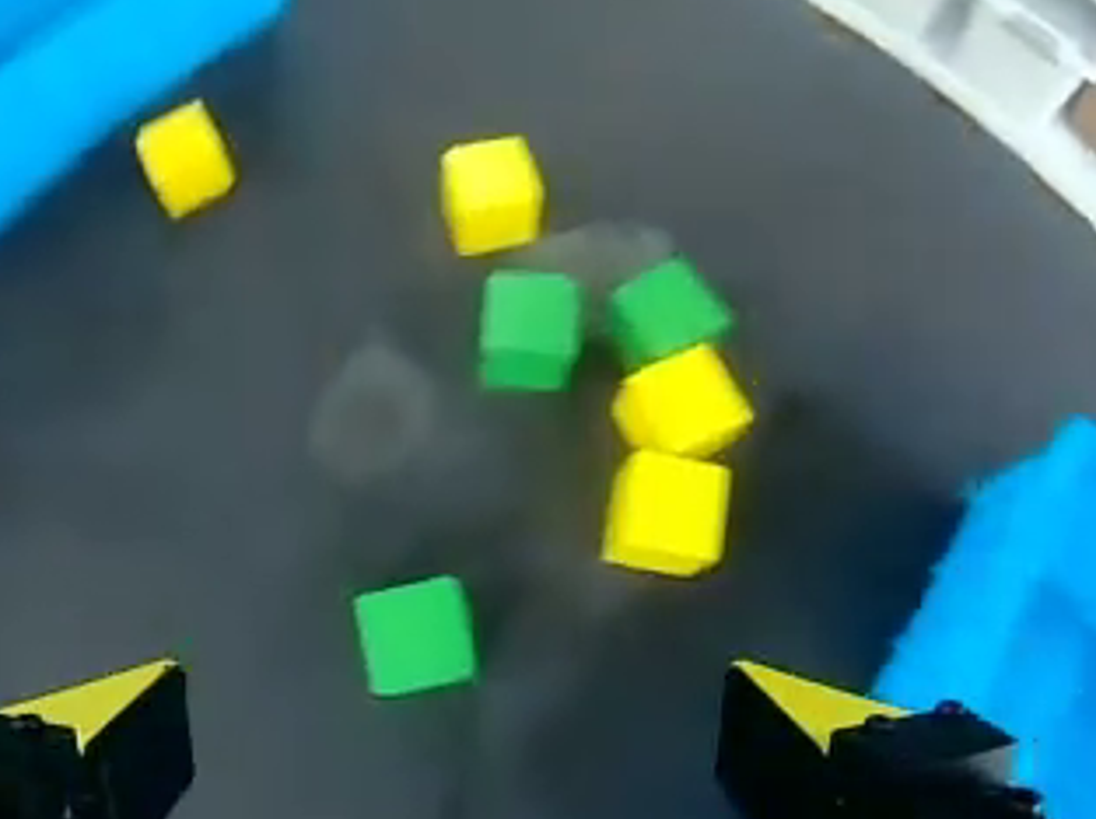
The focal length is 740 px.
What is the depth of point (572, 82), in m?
0.322
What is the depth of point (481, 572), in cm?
23.8
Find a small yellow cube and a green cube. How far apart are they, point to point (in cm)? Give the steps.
Small yellow cube: at (183, 145), depth ≈ 27.5 cm
Green cube: at (414, 631), depth ≈ 20.1 cm
Difference in the image plane ≈ 20.3 cm
Depth difference = 27.5 − 20.1 = 7.4 cm
Straight-line distance = √(difference in the image plane² + depth difference²) = √(20.3² + 7.4²) = 21.6 cm
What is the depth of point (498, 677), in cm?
22.5
